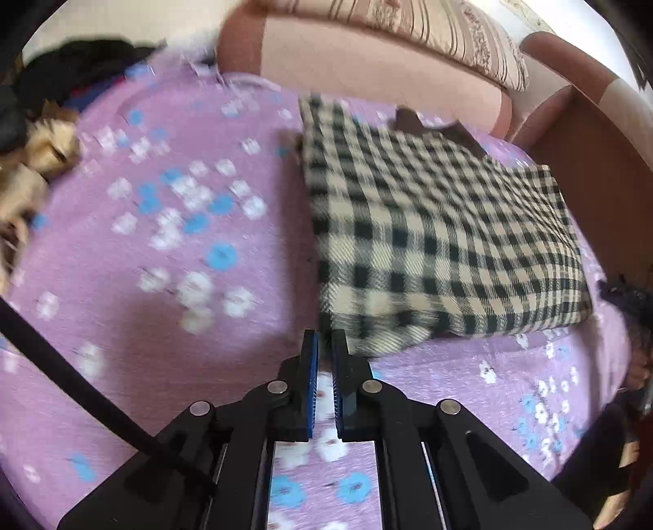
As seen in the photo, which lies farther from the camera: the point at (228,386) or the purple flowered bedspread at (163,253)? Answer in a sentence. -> Comparing how far the point at (228,386) and the purple flowered bedspread at (163,253) are from the camera, the farther is the purple flowered bedspread at (163,253).
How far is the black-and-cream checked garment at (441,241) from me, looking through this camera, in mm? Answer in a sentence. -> The range from the camera to the black-and-cream checked garment at (441,241) is 178 mm.
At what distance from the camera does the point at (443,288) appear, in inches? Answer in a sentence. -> The distance from the camera to the point at (443,288) is 6.6 in.
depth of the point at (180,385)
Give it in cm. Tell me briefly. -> The point at (180,385) sits 12.4 cm from the camera.
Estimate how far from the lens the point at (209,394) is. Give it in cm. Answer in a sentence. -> In this image, the depth of the point at (209,394) is roughly 12.7 cm.
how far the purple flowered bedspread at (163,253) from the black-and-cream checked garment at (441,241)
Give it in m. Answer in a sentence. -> From the purple flowered bedspread at (163,253) to the black-and-cream checked garment at (441,241) it is 0.215 m.
